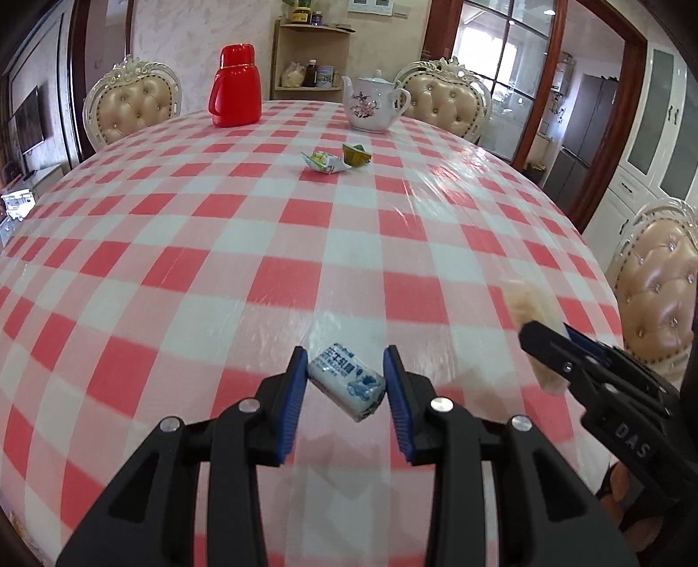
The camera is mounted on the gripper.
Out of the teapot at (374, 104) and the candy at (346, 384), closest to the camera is the candy.
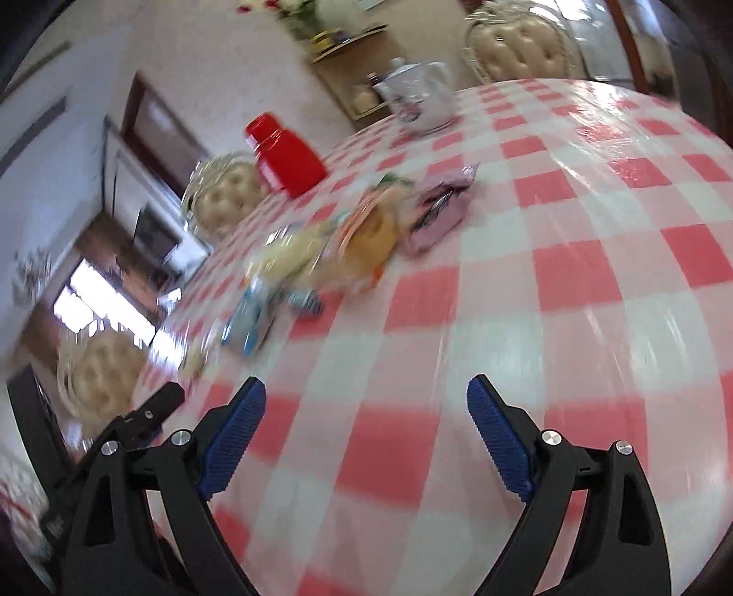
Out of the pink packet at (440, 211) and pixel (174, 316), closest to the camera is the pink packet at (440, 211).
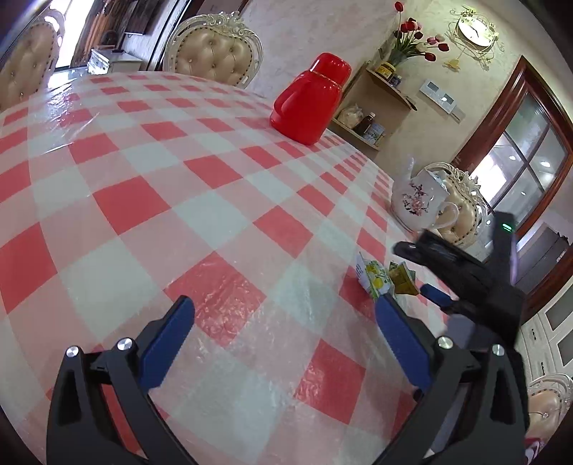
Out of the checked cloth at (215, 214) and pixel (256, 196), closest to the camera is the checked cloth at (215, 214).
